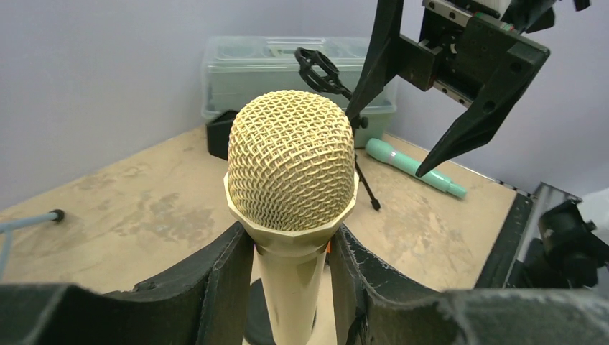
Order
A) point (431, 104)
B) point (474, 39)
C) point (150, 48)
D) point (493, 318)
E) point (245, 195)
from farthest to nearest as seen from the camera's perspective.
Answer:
point (431, 104)
point (150, 48)
point (474, 39)
point (245, 195)
point (493, 318)

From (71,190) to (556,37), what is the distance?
37.70 inches

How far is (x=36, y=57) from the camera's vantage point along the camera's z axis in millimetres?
505

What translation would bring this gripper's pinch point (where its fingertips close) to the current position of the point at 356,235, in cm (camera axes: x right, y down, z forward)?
(9.4, 8.6, 40.9)

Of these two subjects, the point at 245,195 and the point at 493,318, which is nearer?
the point at 493,318

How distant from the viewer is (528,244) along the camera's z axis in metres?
0.56

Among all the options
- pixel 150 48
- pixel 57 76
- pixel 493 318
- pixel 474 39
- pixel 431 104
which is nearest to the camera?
pixel 493 318

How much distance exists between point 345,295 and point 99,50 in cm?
67.7

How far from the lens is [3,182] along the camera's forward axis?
1.780 ft

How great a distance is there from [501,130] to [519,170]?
107mm

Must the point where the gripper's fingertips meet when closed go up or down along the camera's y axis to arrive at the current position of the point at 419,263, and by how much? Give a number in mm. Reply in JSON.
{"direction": "down", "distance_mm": 126}

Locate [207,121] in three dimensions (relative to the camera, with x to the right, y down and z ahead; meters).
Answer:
(-0.210, -0.108, 0.642)

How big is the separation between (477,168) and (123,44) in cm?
83.9

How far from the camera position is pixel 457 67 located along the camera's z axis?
10.47 inches

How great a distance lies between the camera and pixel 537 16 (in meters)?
0.26

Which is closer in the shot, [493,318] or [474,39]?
[493,318]

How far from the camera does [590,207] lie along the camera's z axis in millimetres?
399

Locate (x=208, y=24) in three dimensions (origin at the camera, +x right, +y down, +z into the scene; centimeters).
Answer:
(-22.9, -34.1, 70.5)

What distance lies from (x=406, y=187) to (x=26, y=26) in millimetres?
725

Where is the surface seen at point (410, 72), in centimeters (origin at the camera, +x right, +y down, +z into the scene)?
(10.2, -10.2, 30.9)

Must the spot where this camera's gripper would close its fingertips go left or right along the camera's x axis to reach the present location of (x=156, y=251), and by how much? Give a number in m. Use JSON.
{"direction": "left", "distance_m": 0.242}

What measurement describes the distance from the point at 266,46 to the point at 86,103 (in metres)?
0.37

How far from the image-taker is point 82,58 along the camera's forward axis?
21.78 inches

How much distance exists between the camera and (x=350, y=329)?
0.07 m

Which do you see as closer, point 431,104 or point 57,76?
point 57,76

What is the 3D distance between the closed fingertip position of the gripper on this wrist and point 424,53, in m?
0.22

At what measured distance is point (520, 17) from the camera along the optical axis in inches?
9.80
